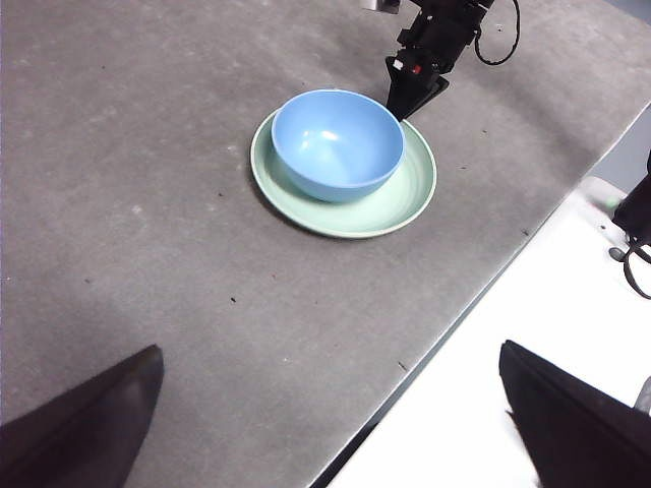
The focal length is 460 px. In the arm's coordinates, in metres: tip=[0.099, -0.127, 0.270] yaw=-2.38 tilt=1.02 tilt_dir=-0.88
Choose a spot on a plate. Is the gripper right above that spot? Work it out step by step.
Plate: at (397, 198)
Spot straight below the gripper: below the picture
Error right in the picture ≈ 0.096 m
Error up in the picture ≈ 0.296 m
Picture right, in the arm's axes = (cos(yaw), sin(yaw)) = (cos(-2.38), sin(-2.38)) = (-0.724, -0.690)
Picture up, in the arm's axes = (-sin(yaw), cos(yaw)) = (0.690, -0.724)
Move = error right × picture right + error up × picture up = 0.096 × (-0.724, -0.690) + 0.296 × (0.690, -0.724) = (0.135, -0.281) m
New position = tip + move = (0.099, -0.127) + (0.135, -0.281) = (0.234, -0.408) m
Length of the move = √(0.135² + (-0.281)²) = 0.312 m
Lined up (within 0.02 m)? 0.312 ≥ 0.02, so no
